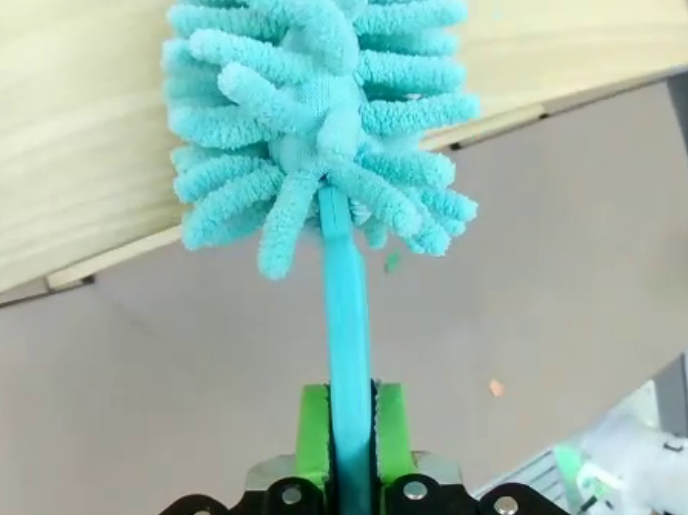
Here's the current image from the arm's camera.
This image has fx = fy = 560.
Taking the point at 564,65 as the reference, how far behind it is the point at 607,297 in depth?

around 435 mm

The point at 487,200 vs the point at 100,259, which is nearer the lens?

the point at 100,259

Distance of the point at 79,428 from camera < 300 mm? (Y/N)

N

Of the point at 128,360 and the point at 525,128, is the latter farther from the camera? (Y/N)

Y

